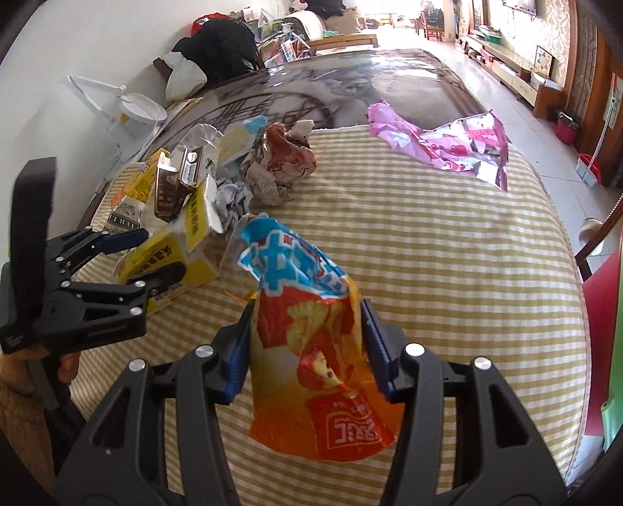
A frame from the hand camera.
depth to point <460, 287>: 5.6 in
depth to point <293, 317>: 3.6 in
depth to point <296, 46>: 50.4 in
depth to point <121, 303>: 4.5 in
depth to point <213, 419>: 2.0 in
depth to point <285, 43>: 45.3 in
